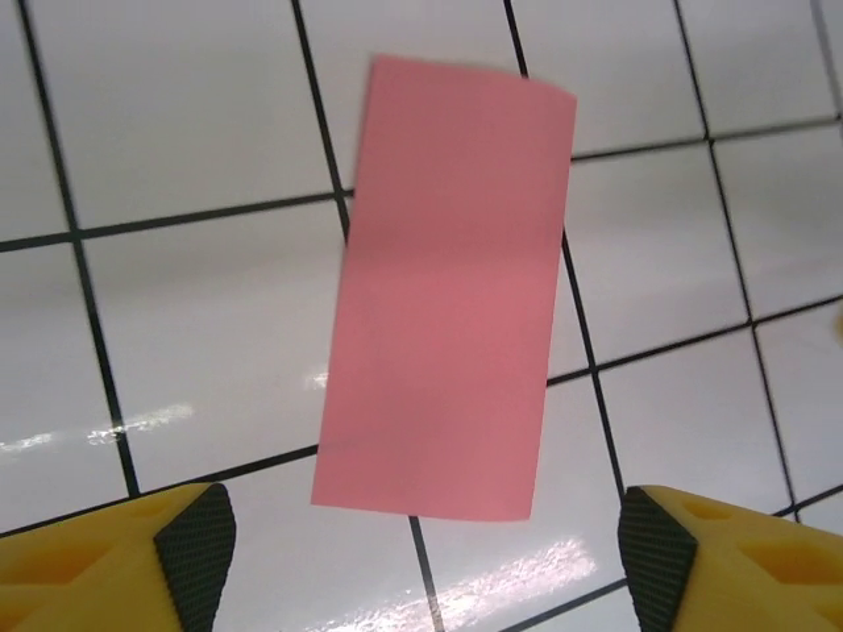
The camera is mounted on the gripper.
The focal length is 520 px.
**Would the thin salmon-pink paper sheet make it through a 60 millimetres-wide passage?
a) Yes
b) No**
b

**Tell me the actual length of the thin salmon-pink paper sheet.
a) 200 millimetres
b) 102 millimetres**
a

